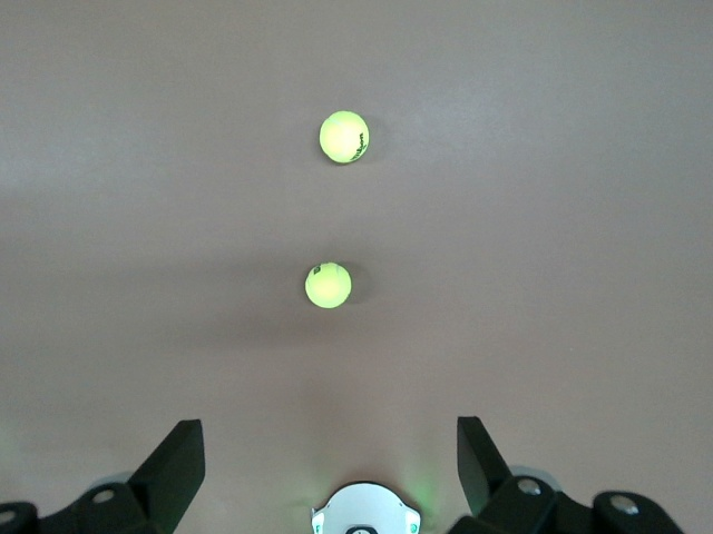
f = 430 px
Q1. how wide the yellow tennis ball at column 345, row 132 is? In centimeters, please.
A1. 6.7 centimeters

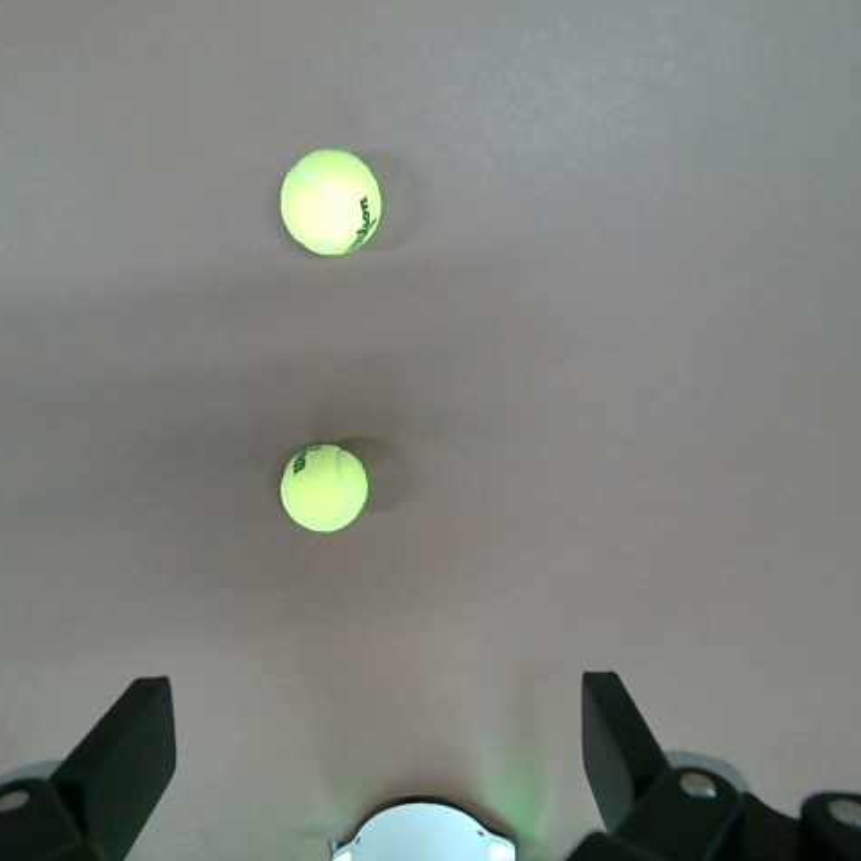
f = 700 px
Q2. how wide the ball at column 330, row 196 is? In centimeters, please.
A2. 6.5 centimeters

